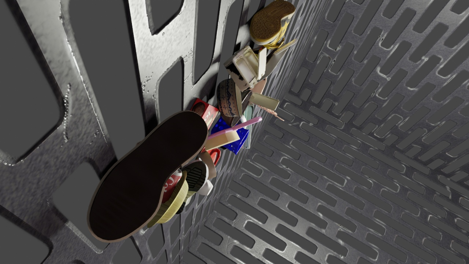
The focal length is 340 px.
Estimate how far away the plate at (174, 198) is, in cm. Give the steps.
Endpoints: (186, 171), (148, 227)
Actual span ≈ 19.0 cm
Span in the image = √((186 − 148)² + (227 − 171)²) = 68 px
Depth = focal length × actual span / span in the image = 340 × 19.0 / 68 = 95.0 cm
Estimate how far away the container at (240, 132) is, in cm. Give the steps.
Endpoints: (212, 128), (244, 143)
Actual span ≈ 12.8 cm
Span in the image = √((244 − 212)² + (143 − 128)²) = 35 px
Depth = focal length × actual span / span in the image = 340 × 12.8 / 35 = 124.3 cm
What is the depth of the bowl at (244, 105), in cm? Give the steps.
Endpoints: (252, 92), (224, 121)
Actual span ≈ 13.4 cm
Span in the image = √((252 − 224)² + (121 − 92)²) = 40 px
Depth = focal length × actual span / span in the image = 340 × 13.4 / 40 = 113.9 cm
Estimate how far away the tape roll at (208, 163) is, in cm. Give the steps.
Endpoints: (202, 151), (214, 177)
Actual span ≈ 9.6 cm
Span in the image = √((214 − 202)² + (177 − 151)²) = 29 px
Depth = focal length × actual span / span in the image = 340 × 9.6 / 29 = 112.6 cm
